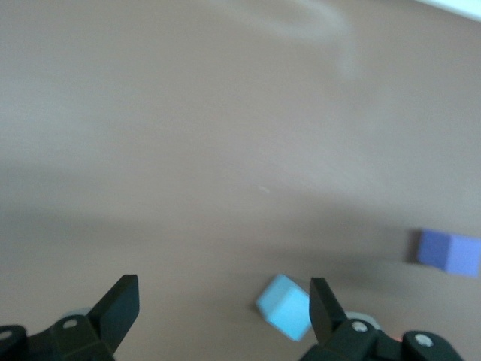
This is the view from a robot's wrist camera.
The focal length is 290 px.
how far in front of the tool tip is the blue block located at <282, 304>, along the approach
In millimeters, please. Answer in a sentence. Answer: The approach-axis offset between the TCP and the blue block located at <282, 304> is 243 millimeters.
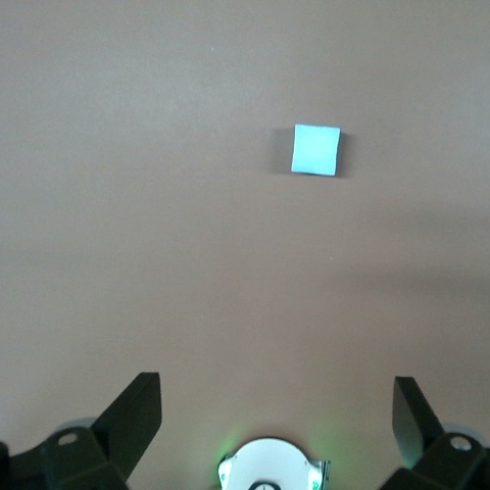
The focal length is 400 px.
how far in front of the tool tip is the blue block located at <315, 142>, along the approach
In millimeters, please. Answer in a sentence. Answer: The approach-axis offset between the TCP and the blue block located at <315, 142> is 374 millimeters.
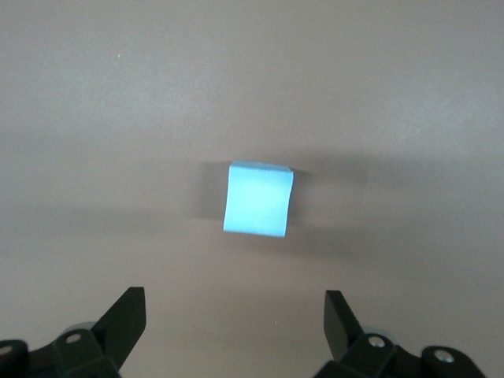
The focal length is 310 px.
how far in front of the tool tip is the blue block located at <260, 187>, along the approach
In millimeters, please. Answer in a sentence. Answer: The approach-axis offset between the TCP and the blue block located at <260, 187> is 119 millimeters.
